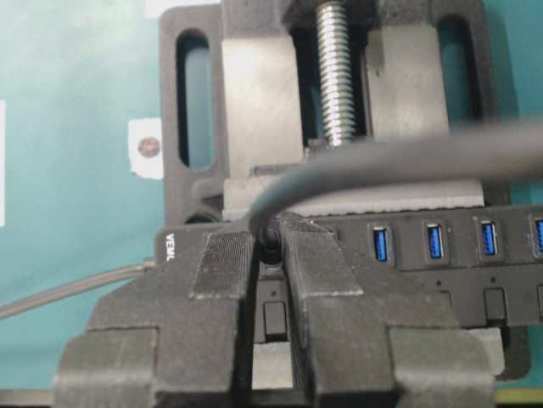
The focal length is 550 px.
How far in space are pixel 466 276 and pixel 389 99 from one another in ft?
0.283

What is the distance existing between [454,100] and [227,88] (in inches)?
4.59

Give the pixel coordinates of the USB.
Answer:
(271, 242)

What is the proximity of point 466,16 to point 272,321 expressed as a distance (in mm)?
182

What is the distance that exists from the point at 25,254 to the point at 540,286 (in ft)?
0.745

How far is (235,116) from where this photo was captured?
244 millimetres

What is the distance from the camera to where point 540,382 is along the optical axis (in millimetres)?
257

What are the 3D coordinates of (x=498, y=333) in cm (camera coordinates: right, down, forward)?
(8.6, 4.5, 20.5)

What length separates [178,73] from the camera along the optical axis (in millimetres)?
274

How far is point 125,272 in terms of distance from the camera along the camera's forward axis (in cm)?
21.6

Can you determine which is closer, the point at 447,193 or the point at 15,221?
the point at 447,193

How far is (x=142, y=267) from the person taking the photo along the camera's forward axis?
216mm

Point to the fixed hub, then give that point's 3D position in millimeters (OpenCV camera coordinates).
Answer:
(438, 254), at (65, 16, 210)

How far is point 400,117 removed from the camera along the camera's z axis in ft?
0.804

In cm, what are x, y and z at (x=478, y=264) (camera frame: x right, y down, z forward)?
(8.0, 2.0, 21.0)

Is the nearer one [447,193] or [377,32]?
[447,193]

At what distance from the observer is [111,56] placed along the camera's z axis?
0.916ft

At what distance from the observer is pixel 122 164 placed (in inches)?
10.68
